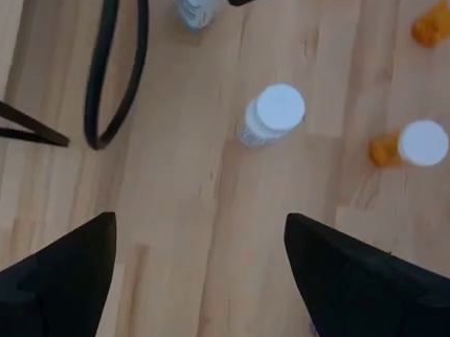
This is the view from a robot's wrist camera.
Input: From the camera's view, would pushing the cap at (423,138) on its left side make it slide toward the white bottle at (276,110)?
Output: No.
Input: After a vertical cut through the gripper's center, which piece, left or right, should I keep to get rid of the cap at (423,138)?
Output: Left.
